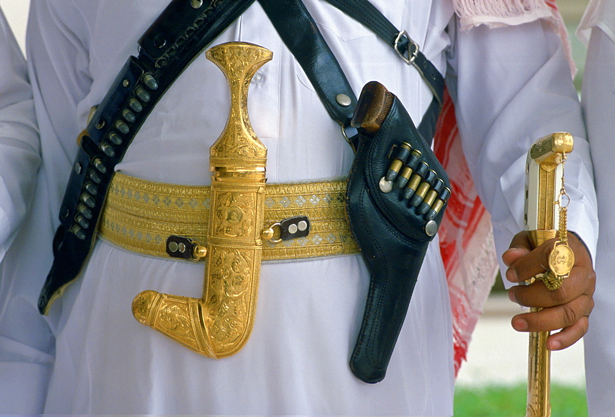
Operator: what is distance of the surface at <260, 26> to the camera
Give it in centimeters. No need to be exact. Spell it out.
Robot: eighty-six centimetres
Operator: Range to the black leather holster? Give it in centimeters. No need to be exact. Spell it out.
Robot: eighty-five centimetres
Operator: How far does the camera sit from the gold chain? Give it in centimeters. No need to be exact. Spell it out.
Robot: seventy-six centimetres
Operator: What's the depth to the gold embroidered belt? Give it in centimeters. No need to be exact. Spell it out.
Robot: eighty-six centimetres
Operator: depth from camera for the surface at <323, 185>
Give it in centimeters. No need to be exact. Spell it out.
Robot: eighty-six centimetres
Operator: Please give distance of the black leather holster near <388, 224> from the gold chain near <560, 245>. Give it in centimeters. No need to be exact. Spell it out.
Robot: sixteen centimetres
